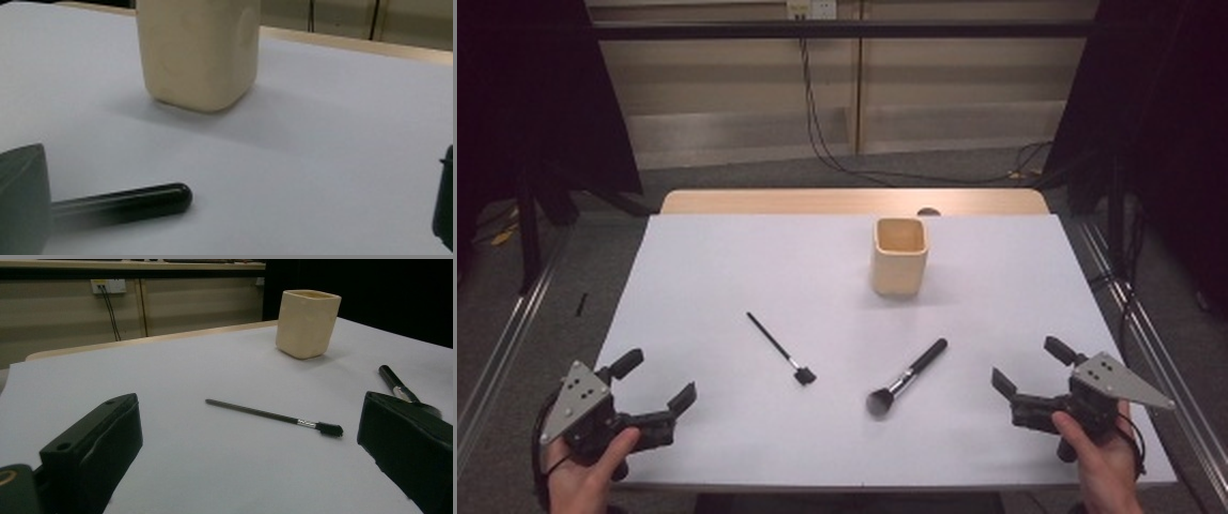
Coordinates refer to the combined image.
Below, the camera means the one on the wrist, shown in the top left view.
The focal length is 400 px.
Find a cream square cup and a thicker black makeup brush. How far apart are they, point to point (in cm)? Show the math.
Cream square cup: pixel (198, 30), depth ≈ 28.0 cm
Thicker black makeup brush: pixel (120, 206), depth ≈ 21.7 cm
Offset across the image ≈ 11.9 cm
Depth offset = 28.0 - 21.7 = 6.3 cm
Total distance = √(offset across the image² + depth offset²) = √(11.9² + 6.3²) = 13.5 cm
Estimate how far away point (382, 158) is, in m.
0.265
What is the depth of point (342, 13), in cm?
146.2
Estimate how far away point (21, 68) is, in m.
0.417
